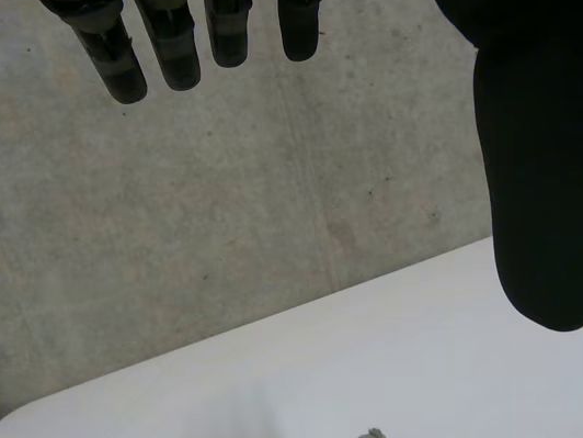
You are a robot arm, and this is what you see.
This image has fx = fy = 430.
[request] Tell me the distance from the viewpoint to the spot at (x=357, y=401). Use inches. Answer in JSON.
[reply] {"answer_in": 19.3}
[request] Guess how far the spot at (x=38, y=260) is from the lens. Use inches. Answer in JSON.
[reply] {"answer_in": 25.4}
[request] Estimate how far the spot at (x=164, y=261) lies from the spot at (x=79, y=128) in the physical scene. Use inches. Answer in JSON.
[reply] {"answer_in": 9.0}
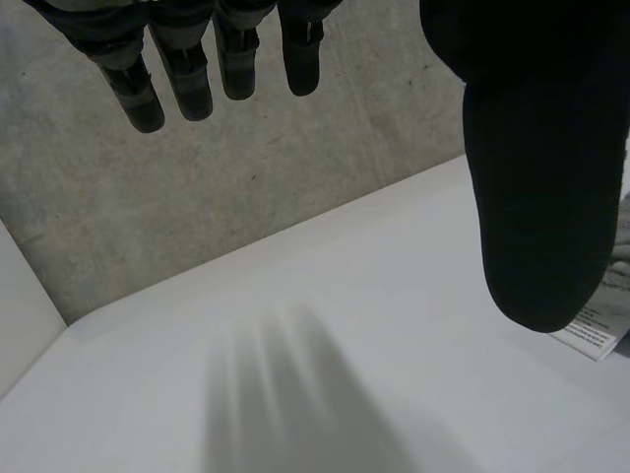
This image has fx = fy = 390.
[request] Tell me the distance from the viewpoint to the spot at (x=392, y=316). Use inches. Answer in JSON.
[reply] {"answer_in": 12.6}
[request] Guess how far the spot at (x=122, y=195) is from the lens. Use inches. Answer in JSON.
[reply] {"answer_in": 23.1}
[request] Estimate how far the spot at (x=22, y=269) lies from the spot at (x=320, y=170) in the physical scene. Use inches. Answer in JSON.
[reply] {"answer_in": 18.3}
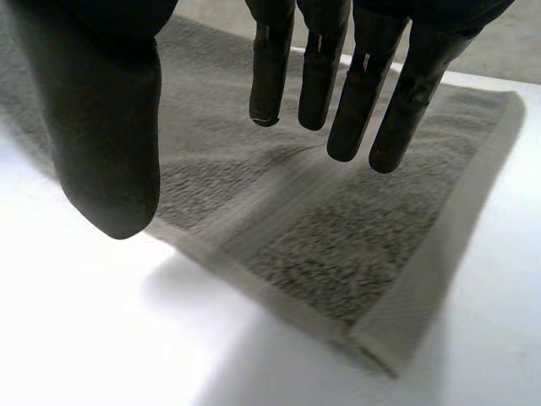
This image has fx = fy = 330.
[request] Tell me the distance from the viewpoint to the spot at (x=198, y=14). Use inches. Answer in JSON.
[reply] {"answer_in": 28.7}
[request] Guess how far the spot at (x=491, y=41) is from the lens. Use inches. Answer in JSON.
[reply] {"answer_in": 19.9}
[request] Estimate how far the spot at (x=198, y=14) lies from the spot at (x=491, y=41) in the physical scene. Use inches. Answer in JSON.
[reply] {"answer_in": 22.4}
